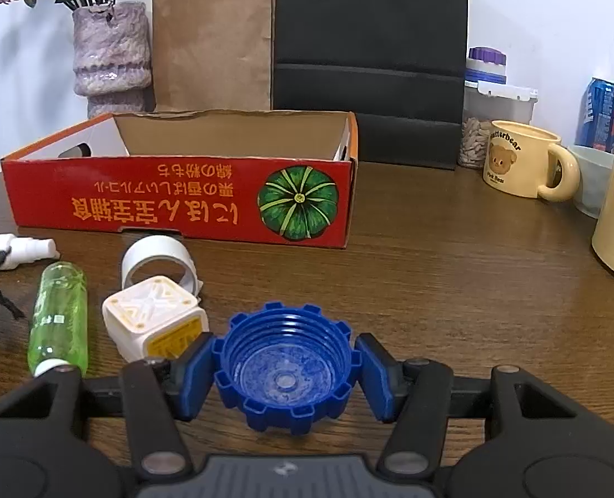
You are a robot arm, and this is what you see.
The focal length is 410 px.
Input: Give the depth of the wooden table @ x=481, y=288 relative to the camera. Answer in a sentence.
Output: I'd estimate 275 mm.
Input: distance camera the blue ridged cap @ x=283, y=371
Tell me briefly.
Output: Looks like 134 mm.
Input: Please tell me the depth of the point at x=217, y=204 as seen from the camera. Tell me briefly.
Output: 309 mm from the camera.
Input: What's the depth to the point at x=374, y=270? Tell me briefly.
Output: About 294 mm.
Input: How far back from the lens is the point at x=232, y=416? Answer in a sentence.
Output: I'd estimate 176 mm.
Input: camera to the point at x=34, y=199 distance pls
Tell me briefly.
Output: About 323 mm from the camera.
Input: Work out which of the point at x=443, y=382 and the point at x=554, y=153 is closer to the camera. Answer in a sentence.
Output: The point at x=443, y=382 is nearer the lens.
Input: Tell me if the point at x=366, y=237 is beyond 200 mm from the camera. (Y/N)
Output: Y.
